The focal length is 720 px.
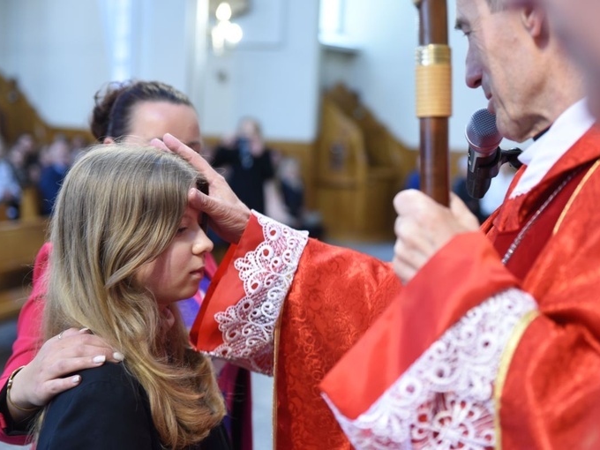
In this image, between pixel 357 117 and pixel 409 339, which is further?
pixel 357 117

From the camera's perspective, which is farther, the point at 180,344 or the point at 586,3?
the point at 180,344

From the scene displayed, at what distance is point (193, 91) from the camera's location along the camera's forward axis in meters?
8.73

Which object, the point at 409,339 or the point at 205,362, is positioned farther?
the point at 205,362

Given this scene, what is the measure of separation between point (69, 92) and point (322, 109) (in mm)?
4457

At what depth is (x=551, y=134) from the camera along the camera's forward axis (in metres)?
1.05

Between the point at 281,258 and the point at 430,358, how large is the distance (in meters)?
0.65

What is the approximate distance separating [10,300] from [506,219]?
4.28m

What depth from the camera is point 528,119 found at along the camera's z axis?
1070 mm

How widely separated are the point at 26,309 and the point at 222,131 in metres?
9.47

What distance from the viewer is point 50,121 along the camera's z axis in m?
12.5

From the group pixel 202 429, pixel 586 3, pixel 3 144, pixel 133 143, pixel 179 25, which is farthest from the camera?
pixel 3 144

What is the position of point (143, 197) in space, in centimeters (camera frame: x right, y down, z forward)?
(-29, -5, 136)

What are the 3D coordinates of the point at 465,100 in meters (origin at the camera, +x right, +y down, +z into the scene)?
(1.21, -0.92, 5.31)

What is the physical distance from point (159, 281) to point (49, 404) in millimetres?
292

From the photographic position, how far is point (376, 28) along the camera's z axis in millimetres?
12009

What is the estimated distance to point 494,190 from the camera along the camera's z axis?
6494 mm

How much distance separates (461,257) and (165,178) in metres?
0.66

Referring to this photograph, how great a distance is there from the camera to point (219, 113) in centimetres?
1102

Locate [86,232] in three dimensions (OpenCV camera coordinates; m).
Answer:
(-0.40, 0.01, 1.35)

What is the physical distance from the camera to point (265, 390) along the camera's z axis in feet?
14.8

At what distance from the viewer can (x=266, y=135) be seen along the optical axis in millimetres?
10722

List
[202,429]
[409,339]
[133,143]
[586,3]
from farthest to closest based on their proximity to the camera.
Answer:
1. [133,143]
2. [202,429]
3. [409,339]
4. [586,3]
